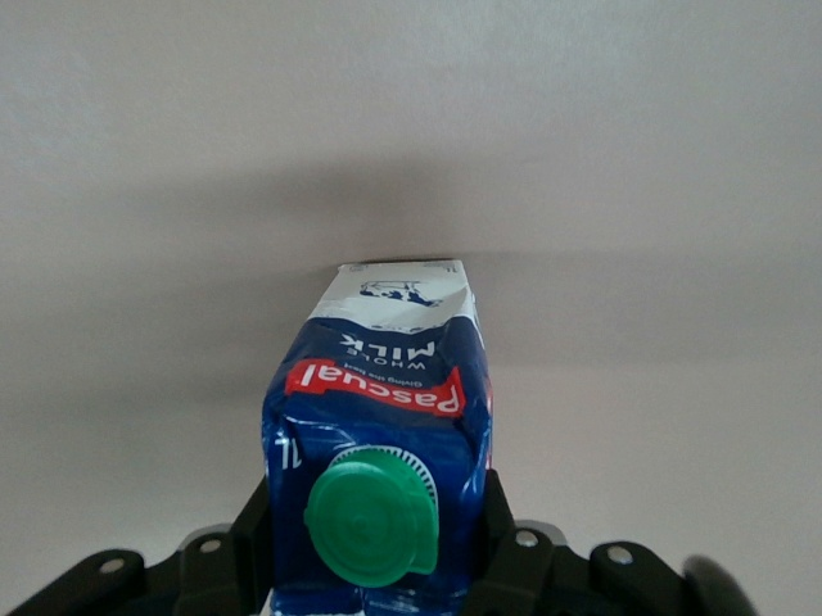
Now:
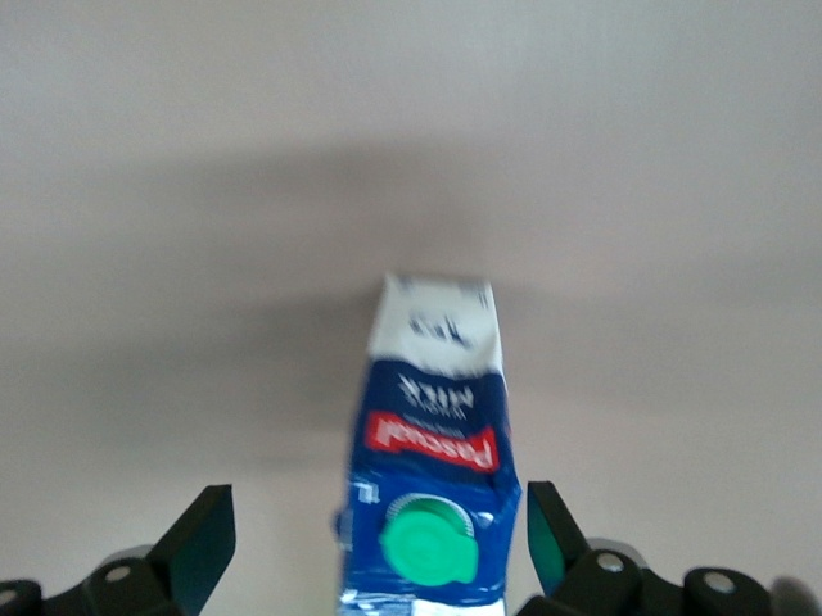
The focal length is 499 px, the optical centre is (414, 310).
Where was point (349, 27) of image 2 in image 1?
out of view
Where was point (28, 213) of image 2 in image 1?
out of view
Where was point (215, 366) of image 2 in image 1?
[161, 379]
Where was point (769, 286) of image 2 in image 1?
[784, 266]
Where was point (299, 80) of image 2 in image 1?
[231, 45]
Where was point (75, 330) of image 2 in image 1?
[2, 344]
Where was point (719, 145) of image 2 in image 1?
[720, 102]
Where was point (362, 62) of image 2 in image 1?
[302, 21]
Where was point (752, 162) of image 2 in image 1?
[758, 121]
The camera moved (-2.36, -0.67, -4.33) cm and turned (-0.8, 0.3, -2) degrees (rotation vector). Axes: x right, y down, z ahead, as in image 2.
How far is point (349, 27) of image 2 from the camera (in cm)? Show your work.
Match in image 1: out of view, so can't triangulate
Depth ~ 29.2 cm
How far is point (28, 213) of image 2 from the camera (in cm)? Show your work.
Match in image 1: out of view, so can't triangulate
Depth ~ 34.4 cm
